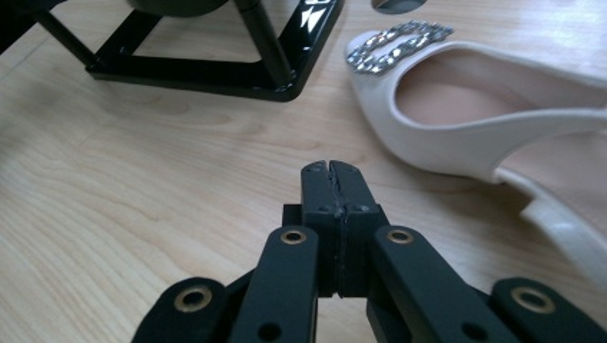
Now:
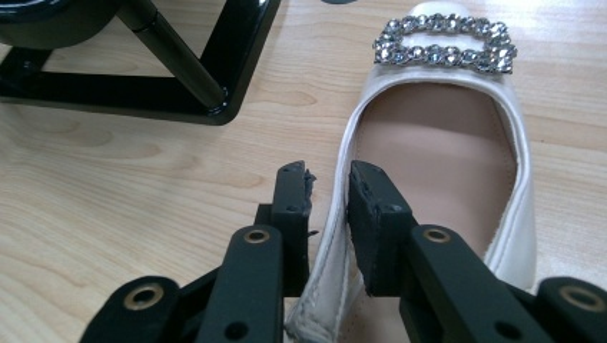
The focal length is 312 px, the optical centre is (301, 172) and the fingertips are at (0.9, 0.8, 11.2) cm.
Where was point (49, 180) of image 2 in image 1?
[132, 139]
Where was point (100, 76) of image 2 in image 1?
[185, 60]
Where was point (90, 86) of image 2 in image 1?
[176, 67]
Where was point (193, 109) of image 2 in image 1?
[263, 87]
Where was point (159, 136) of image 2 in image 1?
[230, 108]
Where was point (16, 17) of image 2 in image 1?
out of view
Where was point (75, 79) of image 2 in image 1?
[162, 61]
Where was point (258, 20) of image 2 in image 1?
[323, 24]
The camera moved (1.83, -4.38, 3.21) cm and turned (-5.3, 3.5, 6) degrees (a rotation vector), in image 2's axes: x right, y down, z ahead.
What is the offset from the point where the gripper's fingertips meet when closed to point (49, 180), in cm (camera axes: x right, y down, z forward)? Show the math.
Same point in image 1: (132, 139)
Lens distortion: small
Corrected for the turn = (132, 139) rotated by (5.3, -3.5, -6) degrees = (100, 128)
Parallax in y = 128 - 180 = -52 px
Pixels from centre = 128 - 172 = -44 px
Depth = (focal length * move down - pixels from centre * move ahead) / parallax = (312 * (-4.38) - (-44) * 3.21) / (-52) = (-1366.56 - (-141.24)) / (-52) = -1225.32 / (-52) = 23.6 cm
Right of the camera ~ -19.3 cm
Down from the camera ~ 0.7 cm
From the fingertips = (right, down, depth) - fingertips = (-19.3, 0.7, 23.6) - (0.9, 0.8, 11.2) = (-20.2, -0.1, 12.4) cm
Between the fingers? no
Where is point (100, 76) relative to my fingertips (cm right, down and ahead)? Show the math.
Same point in image 1: (185, 60)
Lens distortion: small
Corrected for the turn = (185, 60) rotated by (5.3, -3.5, -6) degrees = (144, 38)
Parallax in x = 144 - 100 = 44 px
Pixels from centre = 144 - 301 = -157 px
Depth = (focal length * move right - pixels from centre * move ahead) / parallax = (312 * 1.83 - (-157) * 3.21) / 44 = (570.96 - (-503.97)) / 44 = 1074.93 / 44 = 24.4 cm
Right of the camera ~ -15.9 cm
Down from the camera ~ -7.6 cm
From the fingertips = (right, down, depth) - fingertips = (-15.9, -7.6, 24.4) - (0.9, 0.8, 11.2) = (-16.8, -8.4, 13.2) cm
Between the fingers? no
